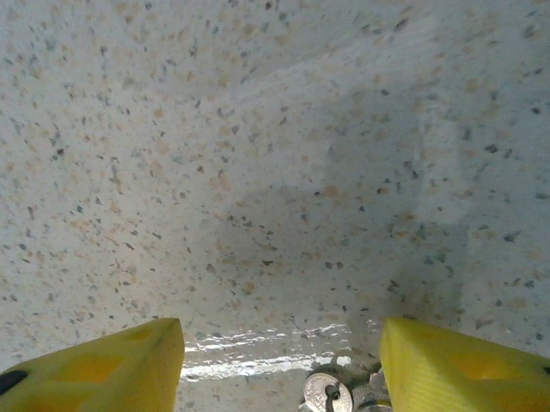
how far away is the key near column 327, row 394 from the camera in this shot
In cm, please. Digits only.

11.0

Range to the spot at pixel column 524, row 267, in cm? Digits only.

8.8

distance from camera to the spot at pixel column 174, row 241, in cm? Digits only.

11.1

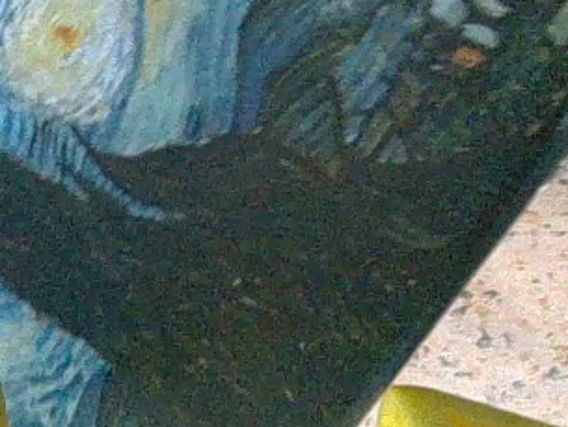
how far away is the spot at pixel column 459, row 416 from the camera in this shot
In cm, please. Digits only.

8.4

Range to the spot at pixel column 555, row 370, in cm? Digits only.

15.6

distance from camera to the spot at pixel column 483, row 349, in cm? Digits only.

16.0

